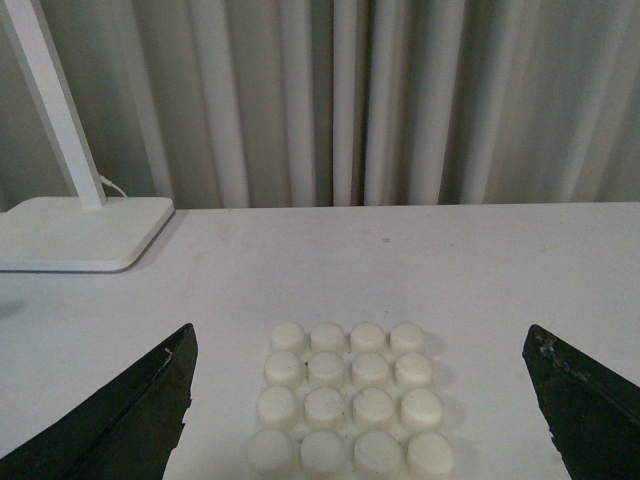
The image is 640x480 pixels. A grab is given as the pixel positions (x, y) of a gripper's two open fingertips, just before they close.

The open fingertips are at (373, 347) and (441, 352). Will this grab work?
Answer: No

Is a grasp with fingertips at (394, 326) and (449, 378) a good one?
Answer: Yes

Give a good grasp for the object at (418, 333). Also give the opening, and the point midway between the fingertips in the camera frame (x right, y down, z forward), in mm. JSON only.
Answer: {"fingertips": [[381, 372], [446, 376]], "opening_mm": 48, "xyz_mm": [70, 97, 297]}

